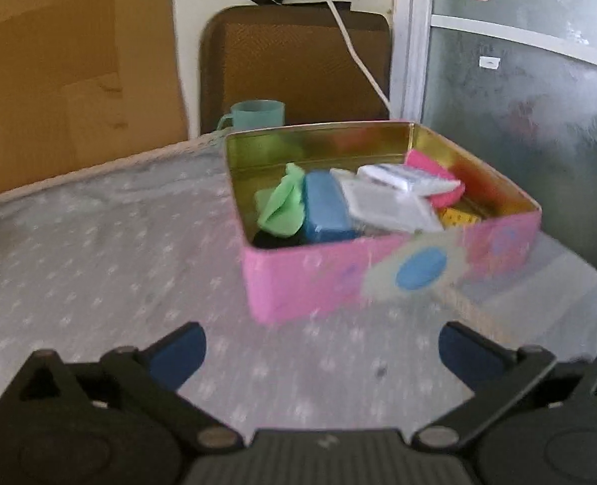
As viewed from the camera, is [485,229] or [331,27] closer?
[485,229]

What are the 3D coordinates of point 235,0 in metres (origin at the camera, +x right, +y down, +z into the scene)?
(-0.101, -0.360, 0.465)

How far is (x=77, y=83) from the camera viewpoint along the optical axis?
0.413 meters

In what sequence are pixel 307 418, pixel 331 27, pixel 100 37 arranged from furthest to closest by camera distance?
pixel 331 27 → pixel 100 37 → pixel 307 418

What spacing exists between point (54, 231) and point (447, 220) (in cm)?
50.4

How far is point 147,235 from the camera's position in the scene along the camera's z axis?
416 millimetres

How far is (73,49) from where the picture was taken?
384 mm

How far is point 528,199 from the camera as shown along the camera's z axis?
0.333 meters

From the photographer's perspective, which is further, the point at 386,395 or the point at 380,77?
the point at 380,77

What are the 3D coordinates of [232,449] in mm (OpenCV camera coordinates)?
(-12, 37, 58)

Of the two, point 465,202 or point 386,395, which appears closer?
point 386,395

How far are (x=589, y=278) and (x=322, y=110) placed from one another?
48.5 cm

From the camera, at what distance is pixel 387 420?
224mm

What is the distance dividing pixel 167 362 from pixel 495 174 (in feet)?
1.325

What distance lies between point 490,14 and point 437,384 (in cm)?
53.8

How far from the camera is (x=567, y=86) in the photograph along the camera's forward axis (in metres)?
0.379

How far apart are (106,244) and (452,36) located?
616 mm

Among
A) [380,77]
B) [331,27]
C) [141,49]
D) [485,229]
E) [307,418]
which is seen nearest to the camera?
[307,418]

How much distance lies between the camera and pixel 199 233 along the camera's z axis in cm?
41.4

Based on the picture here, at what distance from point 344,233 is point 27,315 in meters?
0.336

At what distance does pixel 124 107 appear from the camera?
1.551 feet

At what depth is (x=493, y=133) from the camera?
52.3 centimetres

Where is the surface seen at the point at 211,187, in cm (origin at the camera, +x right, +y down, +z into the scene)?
(-12.4, -7.8, 51.5)
